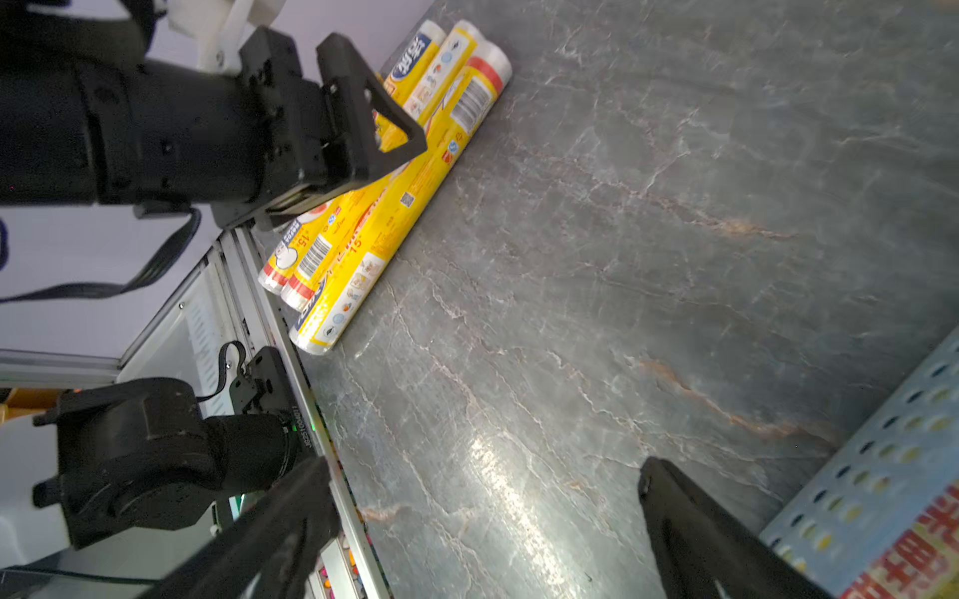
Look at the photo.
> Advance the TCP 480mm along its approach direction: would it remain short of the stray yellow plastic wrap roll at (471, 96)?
No.
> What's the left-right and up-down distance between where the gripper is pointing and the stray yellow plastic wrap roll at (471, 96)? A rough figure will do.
10mm left, 101mm up.
